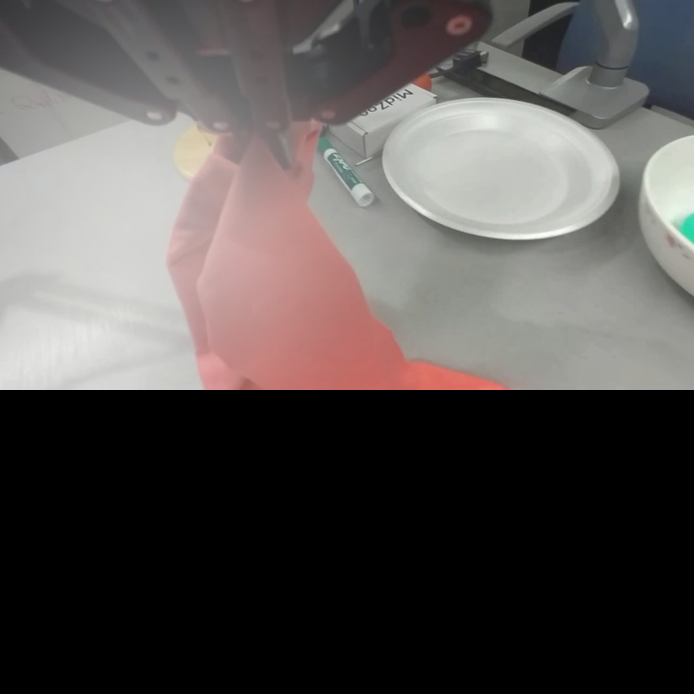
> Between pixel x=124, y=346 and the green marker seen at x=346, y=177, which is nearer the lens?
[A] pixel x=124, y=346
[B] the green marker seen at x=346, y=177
A
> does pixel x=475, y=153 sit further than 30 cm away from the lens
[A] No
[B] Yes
B
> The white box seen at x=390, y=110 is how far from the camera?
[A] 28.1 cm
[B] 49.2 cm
B
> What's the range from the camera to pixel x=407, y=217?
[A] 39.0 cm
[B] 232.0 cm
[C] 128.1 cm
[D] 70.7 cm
A
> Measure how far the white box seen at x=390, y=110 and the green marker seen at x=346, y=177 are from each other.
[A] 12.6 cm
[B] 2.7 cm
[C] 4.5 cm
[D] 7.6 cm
A
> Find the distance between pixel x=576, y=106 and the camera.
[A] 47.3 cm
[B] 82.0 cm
A
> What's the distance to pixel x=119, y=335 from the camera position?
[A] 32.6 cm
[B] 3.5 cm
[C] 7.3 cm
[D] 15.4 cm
A
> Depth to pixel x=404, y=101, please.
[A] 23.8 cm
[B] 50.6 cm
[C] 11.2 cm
B
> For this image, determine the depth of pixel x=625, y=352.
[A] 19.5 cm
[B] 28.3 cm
B
